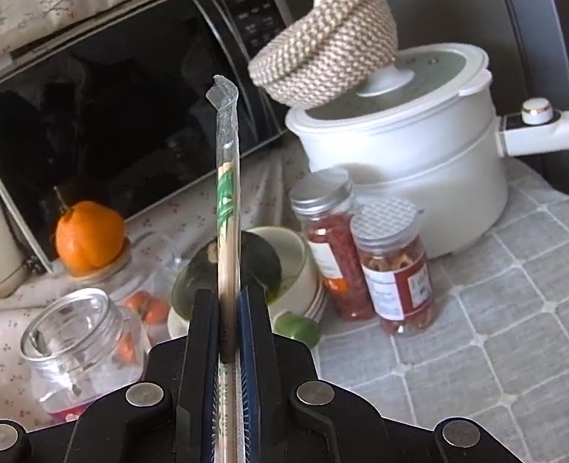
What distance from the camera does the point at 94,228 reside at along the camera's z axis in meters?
0.46

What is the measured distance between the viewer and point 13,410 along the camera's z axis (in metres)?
0.58

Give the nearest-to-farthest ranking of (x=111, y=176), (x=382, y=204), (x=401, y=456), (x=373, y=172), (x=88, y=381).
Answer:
(x=401, y=456)
(x=88, y=381)
(x=382, y=204)
(x=373, y=172)
(x=111, y=176)

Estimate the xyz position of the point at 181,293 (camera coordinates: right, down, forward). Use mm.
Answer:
(-104, 65, 466)

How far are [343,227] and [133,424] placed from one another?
0.35 m

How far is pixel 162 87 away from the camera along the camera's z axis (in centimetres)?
57.4

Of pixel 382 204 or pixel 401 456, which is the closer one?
pixel 401 456

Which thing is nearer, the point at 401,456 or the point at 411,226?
the point at 401,456

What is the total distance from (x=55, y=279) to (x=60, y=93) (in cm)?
26.8

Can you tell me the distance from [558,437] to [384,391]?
0.522 ft

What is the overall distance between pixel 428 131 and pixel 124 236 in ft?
1.11

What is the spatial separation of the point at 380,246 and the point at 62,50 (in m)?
0.44

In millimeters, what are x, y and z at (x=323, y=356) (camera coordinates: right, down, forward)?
(40, 122, 443)

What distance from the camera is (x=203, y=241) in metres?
0.70

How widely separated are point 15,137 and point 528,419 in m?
0.61

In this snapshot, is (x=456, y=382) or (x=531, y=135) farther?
(x=531, y=135)

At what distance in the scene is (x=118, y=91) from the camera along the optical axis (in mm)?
548

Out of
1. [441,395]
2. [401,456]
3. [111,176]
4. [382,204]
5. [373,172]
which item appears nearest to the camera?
[401,456]

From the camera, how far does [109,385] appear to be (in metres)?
0.32

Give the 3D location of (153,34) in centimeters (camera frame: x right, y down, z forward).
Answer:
(-16.7, -25.3, 54.4)

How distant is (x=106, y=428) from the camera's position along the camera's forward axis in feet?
0.22

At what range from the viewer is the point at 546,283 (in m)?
0.40

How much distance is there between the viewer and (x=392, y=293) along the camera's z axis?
39.8cm
